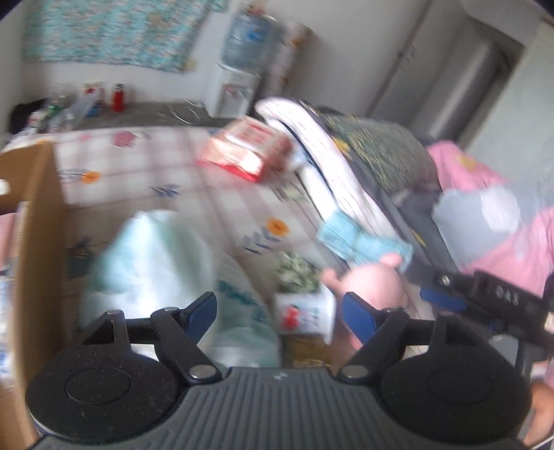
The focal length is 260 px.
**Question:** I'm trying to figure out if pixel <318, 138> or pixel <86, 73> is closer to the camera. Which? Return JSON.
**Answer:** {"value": "pixel <318, 138>"}

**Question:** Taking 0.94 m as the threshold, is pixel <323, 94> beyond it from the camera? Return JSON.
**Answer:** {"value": true}

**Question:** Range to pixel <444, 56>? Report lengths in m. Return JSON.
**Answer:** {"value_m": 1.84}

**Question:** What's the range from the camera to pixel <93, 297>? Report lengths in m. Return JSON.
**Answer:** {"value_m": 0.18}

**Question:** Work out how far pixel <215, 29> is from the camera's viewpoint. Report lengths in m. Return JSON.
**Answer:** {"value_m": 1.27}

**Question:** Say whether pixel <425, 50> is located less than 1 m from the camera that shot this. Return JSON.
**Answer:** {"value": false}

